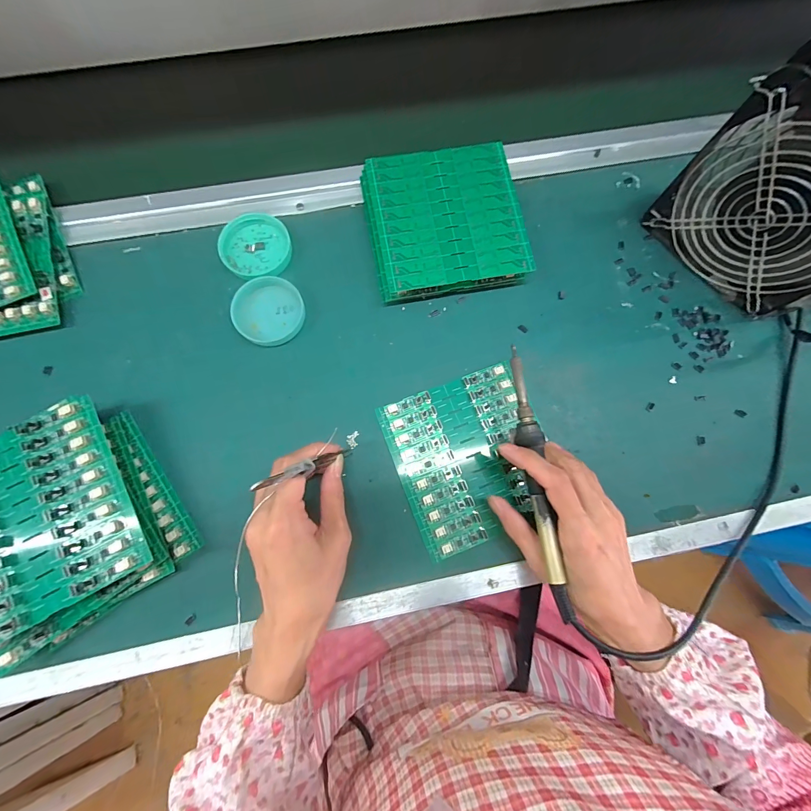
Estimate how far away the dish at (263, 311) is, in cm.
33.8
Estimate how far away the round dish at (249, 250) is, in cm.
35.7
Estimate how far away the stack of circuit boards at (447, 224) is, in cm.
35.6
